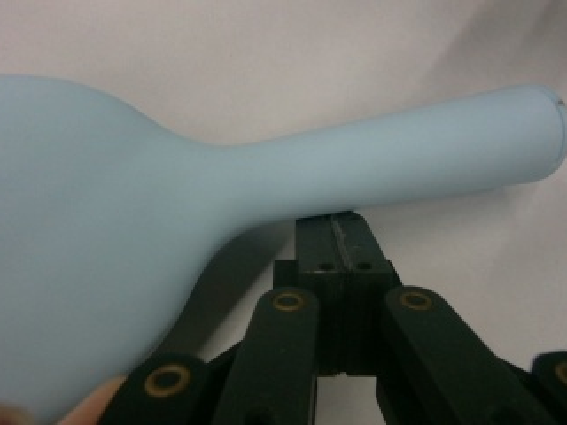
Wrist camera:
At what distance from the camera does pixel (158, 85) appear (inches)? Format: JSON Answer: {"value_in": 5.1}
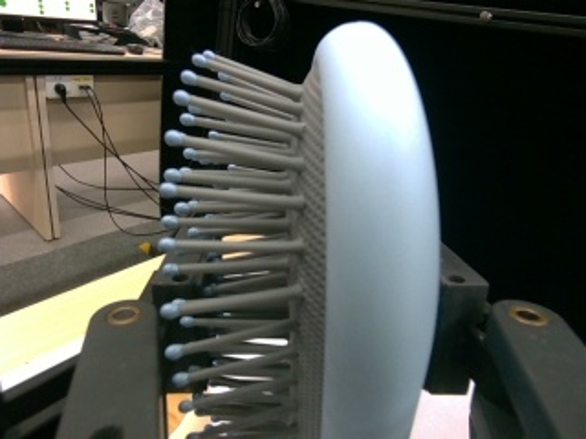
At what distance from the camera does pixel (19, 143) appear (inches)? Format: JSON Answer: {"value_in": 54.1}
